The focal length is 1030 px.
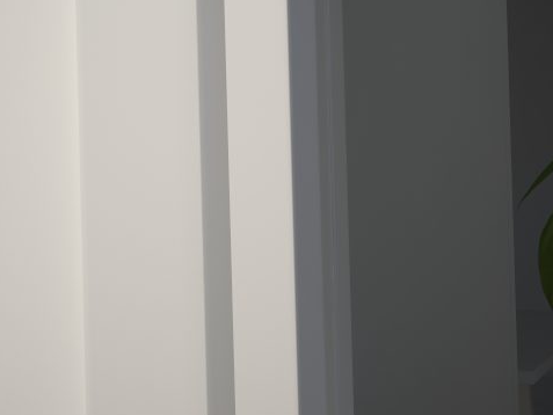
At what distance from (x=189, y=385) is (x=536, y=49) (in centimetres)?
515

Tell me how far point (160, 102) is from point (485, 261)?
0.62 m

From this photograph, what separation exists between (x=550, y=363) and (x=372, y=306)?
5.01 feet

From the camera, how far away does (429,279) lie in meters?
0.72

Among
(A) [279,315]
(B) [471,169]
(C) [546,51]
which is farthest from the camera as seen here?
(C) [546,51]

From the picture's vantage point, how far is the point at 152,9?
0.94 feet

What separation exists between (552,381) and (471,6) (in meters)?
4.53

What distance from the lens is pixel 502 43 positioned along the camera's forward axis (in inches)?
37.0

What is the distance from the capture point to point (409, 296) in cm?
68

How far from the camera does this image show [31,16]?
31 cm

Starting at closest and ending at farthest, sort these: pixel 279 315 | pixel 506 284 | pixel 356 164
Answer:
pixel 279 315, pixel 356 164, pixel 506 284

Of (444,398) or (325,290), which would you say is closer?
(325,290)

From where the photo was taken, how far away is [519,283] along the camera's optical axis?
5.28m

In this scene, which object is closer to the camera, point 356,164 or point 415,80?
point 356,164

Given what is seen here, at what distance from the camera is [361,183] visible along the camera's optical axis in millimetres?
601

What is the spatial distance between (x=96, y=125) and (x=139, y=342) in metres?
0.06

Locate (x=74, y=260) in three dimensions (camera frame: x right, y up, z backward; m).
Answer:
(-0.06, -0.02, -0.31)

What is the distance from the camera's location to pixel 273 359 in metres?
0.27

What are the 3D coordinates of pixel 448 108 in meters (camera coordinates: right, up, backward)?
(0.13, 0.07, -0.77)

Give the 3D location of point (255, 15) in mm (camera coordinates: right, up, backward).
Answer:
(-6, 51, -272)

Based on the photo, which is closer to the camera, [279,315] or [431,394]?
[279,315]

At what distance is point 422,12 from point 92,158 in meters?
0.47

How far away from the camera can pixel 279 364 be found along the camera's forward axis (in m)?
0.27
